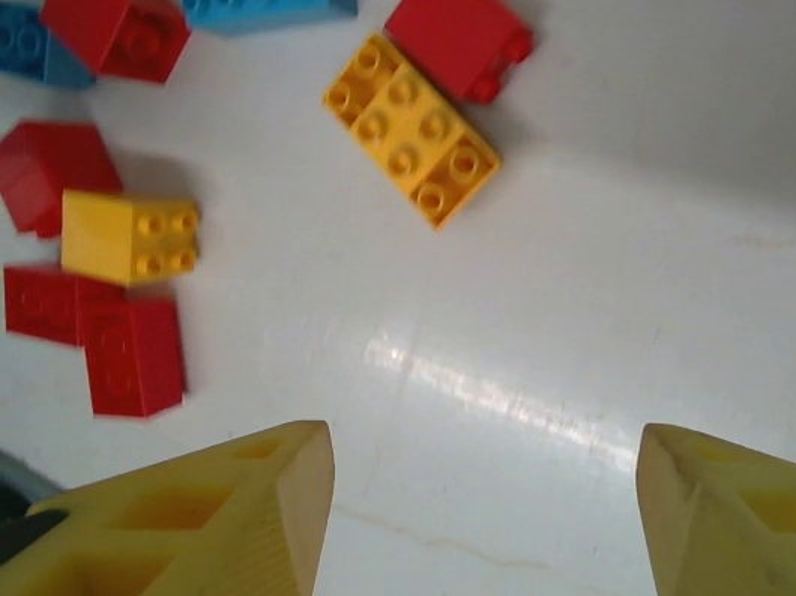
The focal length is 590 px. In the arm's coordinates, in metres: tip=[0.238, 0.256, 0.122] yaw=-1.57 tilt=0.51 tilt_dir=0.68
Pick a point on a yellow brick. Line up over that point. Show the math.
Yellow brick: at (410, 147)
Going straight down, the gripper lands at: (594, 319)
Offset right in the picture ≈ -0.057 m
Offset up in the picture ≈ 0.056 m
Picture right, in the arm's axes = (cos(yaw), sin(yaw)) = (cos(-1.57), sin(-1.57)) = (0.001, -1.000)
Picture up, in the arm's axes = (-sin(yaw), cos(yaw)) = (1.000, 0.001)
Move = offset right × picture right + offset up × picture up = -0.057 × (0.001, -1.000) + 0.056 × (1.000, 0.001) = (0.056, 0.057) m
Target = tip + move = (0.238, 0.256) + (0.056, 0.057) = (0.294, 0.313) m
Distance to move = √(0.056² + 0.057²) = 0.080 m
Lined up before moving (within 0.02 m)? 0.080 ≥ 0.02, so no
